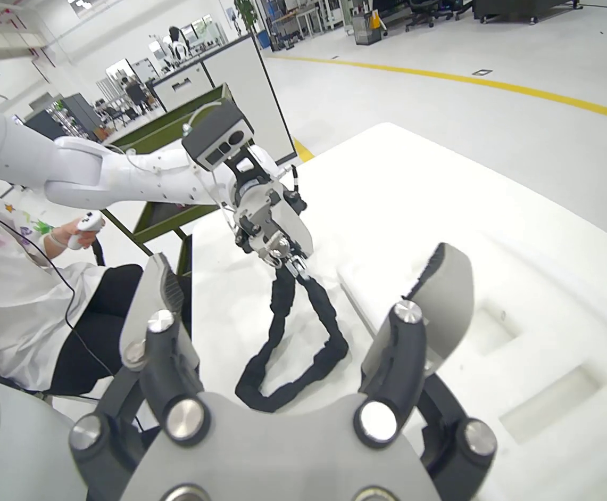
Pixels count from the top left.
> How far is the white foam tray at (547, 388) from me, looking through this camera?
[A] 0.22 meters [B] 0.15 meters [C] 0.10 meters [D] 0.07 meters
A
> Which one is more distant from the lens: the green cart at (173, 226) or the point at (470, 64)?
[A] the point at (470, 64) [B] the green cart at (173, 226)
A
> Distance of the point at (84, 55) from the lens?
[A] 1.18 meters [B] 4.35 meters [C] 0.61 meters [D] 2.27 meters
B
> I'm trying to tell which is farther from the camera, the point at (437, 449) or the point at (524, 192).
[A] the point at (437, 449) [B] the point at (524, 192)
B
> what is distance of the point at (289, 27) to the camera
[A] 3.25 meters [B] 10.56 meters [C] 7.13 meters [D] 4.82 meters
D
